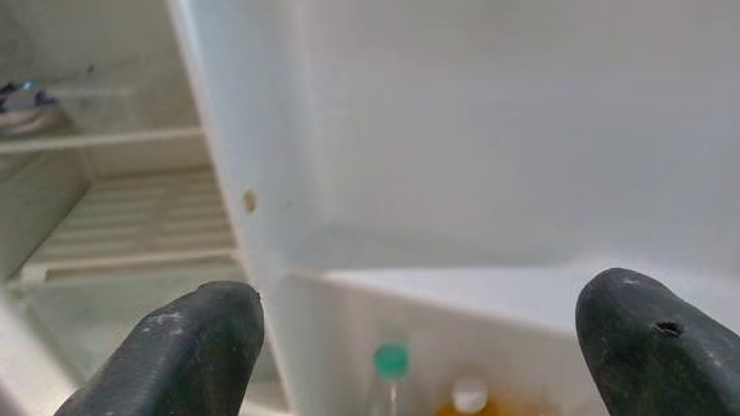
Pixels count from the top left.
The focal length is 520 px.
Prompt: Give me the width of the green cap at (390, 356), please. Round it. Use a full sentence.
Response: For the green cap at (390, 356), the width is 3 centimetres.

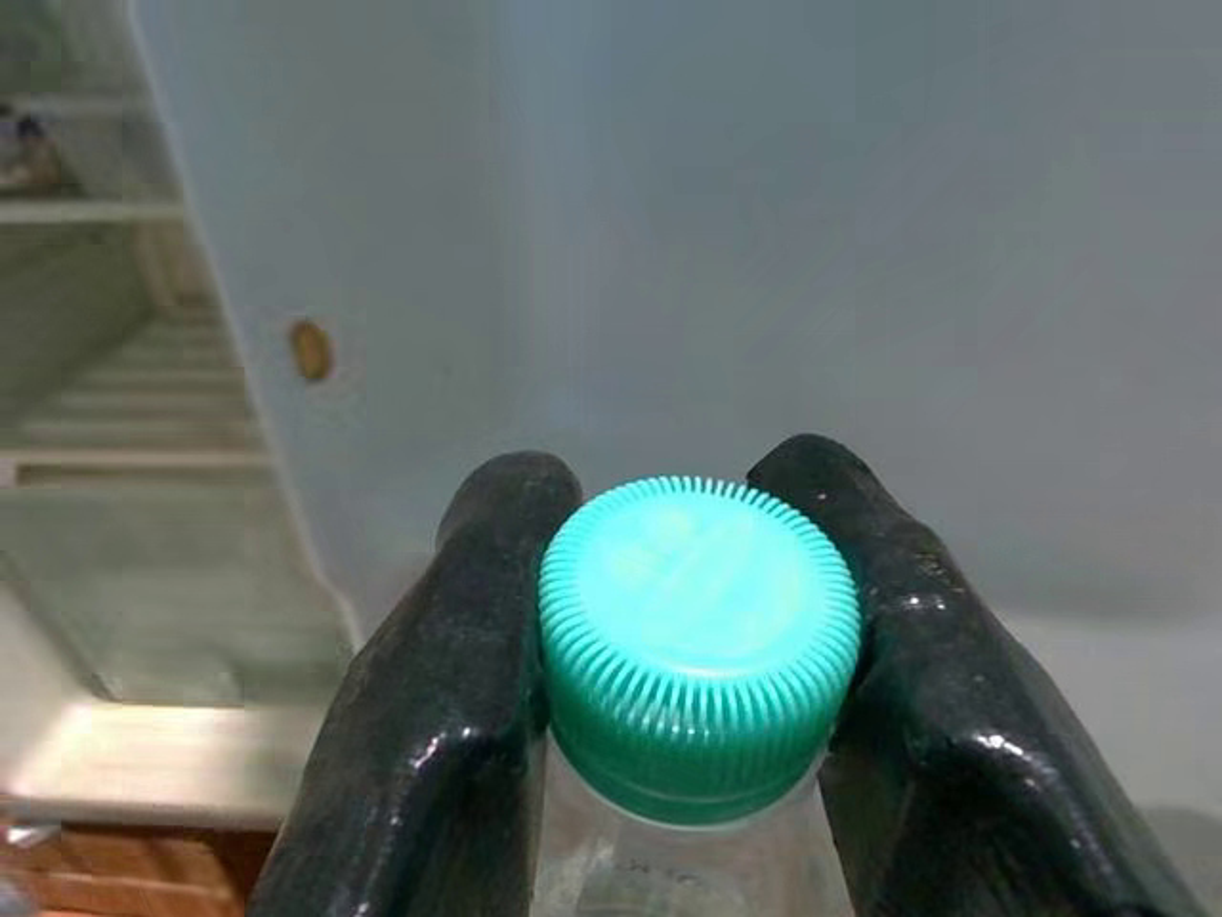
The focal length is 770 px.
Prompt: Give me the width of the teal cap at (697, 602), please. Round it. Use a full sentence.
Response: For the teal cap at (697, 602), the width is 3 centimetres.

